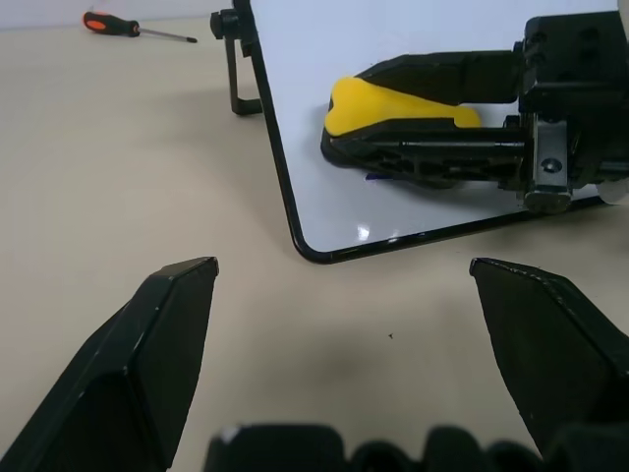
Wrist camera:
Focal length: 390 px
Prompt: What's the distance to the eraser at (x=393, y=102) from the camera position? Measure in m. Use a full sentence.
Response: In this image, the depth of the eraser at (x=393, y=102) is roughly 0.166 metres.

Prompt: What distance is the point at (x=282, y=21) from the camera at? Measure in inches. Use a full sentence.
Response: The point at (x=282, y=21) appears at a camera distance of 7.5 inches.

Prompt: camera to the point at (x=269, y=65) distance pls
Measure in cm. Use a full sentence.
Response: The point at (x=269, y=65) appears at a camera distance of 18.5 centimetres.

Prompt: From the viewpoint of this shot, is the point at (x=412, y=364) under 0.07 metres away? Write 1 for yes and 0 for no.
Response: 0

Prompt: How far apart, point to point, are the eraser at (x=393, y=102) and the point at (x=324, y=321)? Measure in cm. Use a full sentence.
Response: A straight line from the eraser at (x=393, y=102) to the point at (x=324, y=321) would be 9.6 centimetres long.

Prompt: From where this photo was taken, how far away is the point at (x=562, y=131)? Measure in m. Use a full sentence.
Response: The estimated depth of the point at (x=562, y=131) from the camera is 0.133 metres.

